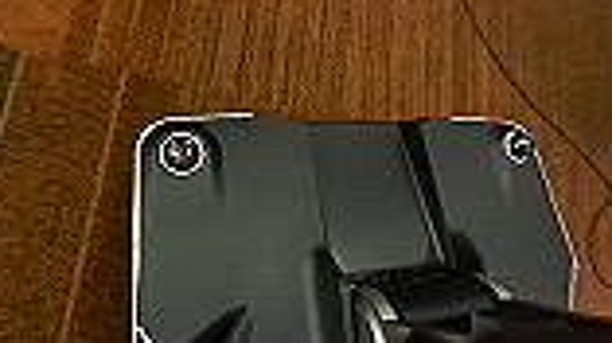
> I'm checking: the point at x=25, y=286 further than 130 cm from the camera? (Y/N)
N
> Which one is farther, camera-wise: the point at x=231, y=274 or the point at x=454, y=52? Reply in plain English.
Comparing the point at x=454, y=52 and the point at x=231, y=274, the more distant object is the point at x=454, y=52.
> How far into the scene is the point at x=76, y=263, counting from the camera, in centimeters? Reply in plain English.
The distance between the lens and the point at x=76, y=263 is 61.1 cm.
> Now find how far the point at x=40, y=48 is from the point at x=25, y=286. (in centimeters) Reply in plain English.
Going straight from the point at x=25, y=286 to the point at x=40, y=48 covers 43.0 cm.
> If I'm looking through this camera, how far away is the point at x=40, y=48, in centimeters? Reply in plain English.
The point at x=40, y=48 is at a depth of 65.8 cm.
